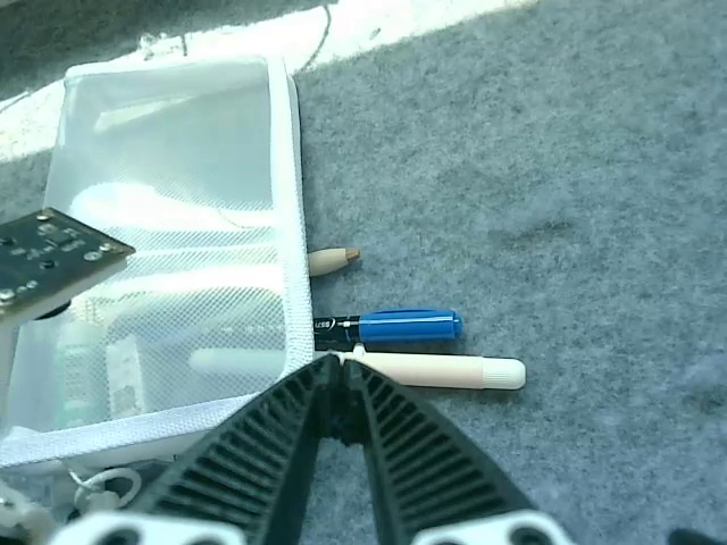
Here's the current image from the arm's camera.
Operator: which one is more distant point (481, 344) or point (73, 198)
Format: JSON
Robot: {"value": "point (73, 198)"}
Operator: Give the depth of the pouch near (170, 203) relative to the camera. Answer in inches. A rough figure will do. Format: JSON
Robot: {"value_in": 11}
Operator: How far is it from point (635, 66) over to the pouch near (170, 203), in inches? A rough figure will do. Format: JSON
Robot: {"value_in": 9}
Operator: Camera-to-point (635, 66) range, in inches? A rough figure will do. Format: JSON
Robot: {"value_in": 9}
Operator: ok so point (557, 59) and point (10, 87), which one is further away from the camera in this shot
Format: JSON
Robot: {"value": "point (10, 87)"}
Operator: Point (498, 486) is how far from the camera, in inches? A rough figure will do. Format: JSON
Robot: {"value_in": 3}
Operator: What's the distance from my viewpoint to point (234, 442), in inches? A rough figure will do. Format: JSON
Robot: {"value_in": 4}
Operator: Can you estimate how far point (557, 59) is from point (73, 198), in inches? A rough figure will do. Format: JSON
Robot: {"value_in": 11}
